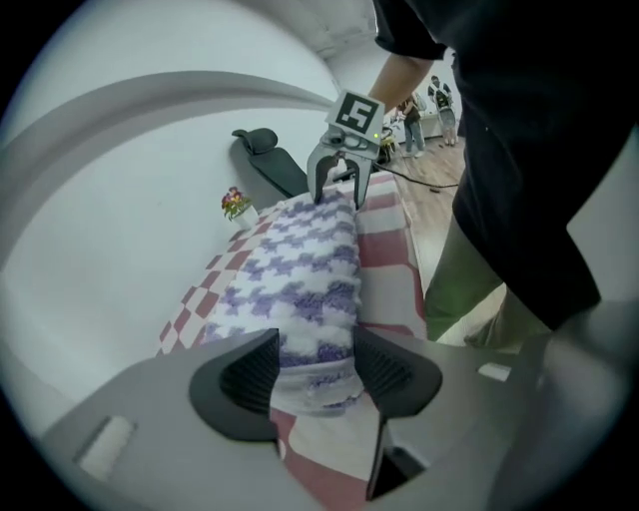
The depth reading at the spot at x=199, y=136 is 464 millimetres.
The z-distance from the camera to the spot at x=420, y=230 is 1154 millimetres.
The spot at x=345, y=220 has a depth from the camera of 220 millimetres.
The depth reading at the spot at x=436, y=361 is 42 millimetres.
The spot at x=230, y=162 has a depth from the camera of 620 millimetres.
